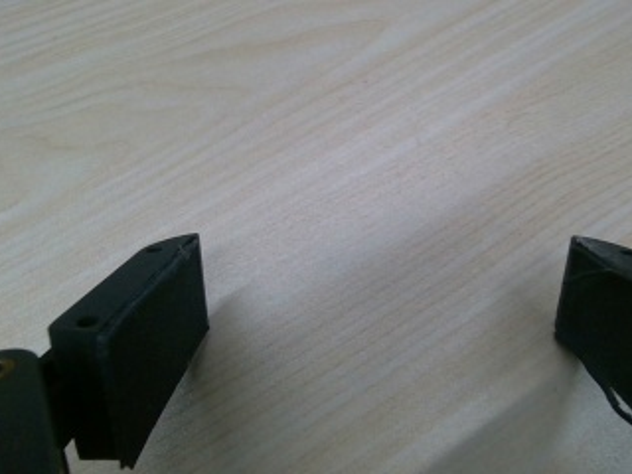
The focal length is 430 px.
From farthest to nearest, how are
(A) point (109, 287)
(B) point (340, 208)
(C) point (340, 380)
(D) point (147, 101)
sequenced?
(D) point (147, 101)
(B) point (340, 208)
(C) point (340, 380)
(A) point (109, 287)

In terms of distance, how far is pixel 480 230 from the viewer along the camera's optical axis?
0.359ft

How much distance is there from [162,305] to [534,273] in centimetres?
8.5

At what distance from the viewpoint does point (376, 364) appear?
0.10 m

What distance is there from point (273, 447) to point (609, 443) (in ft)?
0.23

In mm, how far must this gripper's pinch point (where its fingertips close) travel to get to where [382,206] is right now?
16

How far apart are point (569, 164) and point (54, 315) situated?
14.1 centimetres

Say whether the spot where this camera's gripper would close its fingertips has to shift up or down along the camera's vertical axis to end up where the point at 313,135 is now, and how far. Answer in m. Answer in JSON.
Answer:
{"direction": "up", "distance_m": 0.038}

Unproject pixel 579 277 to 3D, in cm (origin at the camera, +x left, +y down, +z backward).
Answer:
(-5.0, 0.8, -7.8)

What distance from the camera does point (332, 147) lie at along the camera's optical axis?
0.13 meters

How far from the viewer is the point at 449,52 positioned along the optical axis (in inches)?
5.59

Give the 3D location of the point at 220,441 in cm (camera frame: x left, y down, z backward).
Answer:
(2.0, 4.3, -9.1)

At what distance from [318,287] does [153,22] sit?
12.1cm

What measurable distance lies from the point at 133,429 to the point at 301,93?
0.343 feet

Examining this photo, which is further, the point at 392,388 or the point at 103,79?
the point at 103,79

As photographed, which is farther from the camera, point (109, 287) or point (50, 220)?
point (50, 220)

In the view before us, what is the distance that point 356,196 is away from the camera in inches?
4.62

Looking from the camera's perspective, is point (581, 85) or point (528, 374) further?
point (581, 85)

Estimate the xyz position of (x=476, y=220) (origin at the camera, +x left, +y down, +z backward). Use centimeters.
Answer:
(-4.3, -0.4, -11.1)

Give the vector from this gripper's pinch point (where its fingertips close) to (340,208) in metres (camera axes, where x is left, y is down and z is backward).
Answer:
(0.010, -0.015, -0.003)

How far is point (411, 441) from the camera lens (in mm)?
88

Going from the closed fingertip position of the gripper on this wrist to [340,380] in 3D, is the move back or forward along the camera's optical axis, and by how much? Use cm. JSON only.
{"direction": "back", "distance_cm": 1.8}

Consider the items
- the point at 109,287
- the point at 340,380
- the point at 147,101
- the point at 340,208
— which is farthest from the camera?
the point at 147,101

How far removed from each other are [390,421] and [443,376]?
15 mm

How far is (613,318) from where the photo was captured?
0.234 ft

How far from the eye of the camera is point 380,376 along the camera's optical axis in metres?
0.10

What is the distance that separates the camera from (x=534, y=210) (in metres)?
0.11
